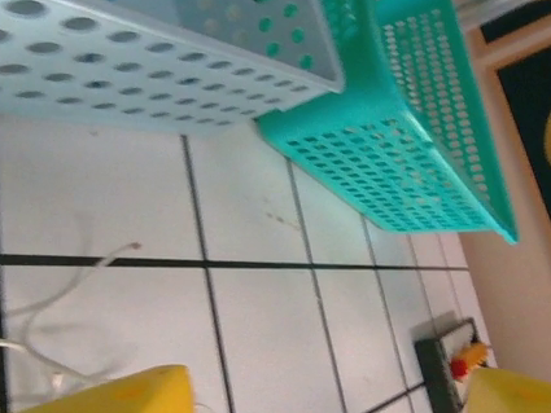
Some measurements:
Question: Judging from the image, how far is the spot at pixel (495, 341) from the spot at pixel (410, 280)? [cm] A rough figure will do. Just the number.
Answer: 30

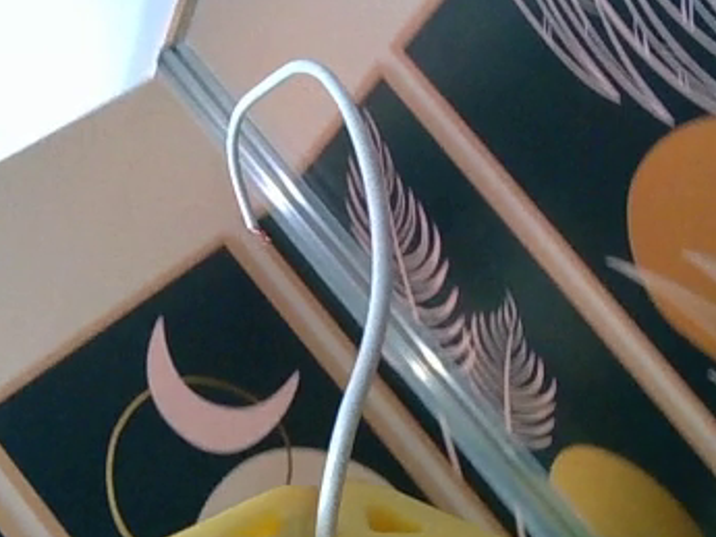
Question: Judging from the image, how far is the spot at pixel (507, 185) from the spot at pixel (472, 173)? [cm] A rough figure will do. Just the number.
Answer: 4

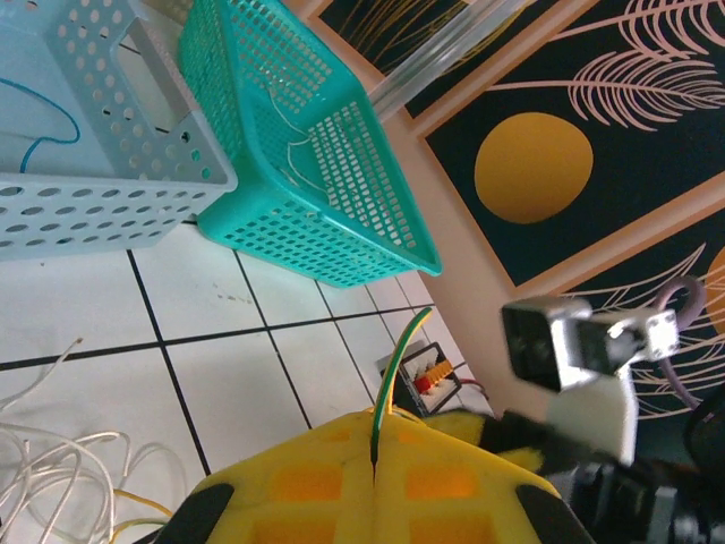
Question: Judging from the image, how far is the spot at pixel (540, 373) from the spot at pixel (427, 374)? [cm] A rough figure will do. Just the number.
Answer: 29

